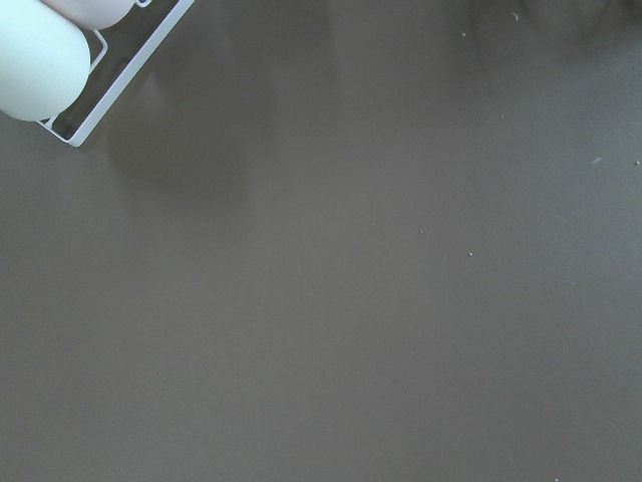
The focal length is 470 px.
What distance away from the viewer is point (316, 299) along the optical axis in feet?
1.201

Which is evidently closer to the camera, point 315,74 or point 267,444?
point 267,444

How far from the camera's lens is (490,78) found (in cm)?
37.7

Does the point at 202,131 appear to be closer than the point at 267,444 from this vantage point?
No

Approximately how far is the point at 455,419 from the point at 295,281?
0.161m

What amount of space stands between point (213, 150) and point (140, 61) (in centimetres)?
9.6

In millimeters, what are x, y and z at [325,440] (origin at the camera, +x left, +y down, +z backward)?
(-3, 150, -356)

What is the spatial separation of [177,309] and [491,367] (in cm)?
24.8

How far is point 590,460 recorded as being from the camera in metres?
0.349

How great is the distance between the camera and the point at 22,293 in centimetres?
37.4

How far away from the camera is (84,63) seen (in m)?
0.298

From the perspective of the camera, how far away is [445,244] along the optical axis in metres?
0.367

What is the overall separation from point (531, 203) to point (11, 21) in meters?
0.365

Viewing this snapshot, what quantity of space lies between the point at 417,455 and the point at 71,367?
277mm

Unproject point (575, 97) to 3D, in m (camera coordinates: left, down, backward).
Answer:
(-0.204, -0.117, -0.374)

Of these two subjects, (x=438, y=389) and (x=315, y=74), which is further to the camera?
(x=315, y=74)

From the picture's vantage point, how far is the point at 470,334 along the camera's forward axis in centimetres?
36.0

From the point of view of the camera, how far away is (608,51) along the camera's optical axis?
376mm

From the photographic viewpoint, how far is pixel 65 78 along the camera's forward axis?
0.948 feet

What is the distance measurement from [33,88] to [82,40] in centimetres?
4.7

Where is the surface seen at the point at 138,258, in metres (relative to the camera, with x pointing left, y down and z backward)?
(0.146, 0.012, -0.373)
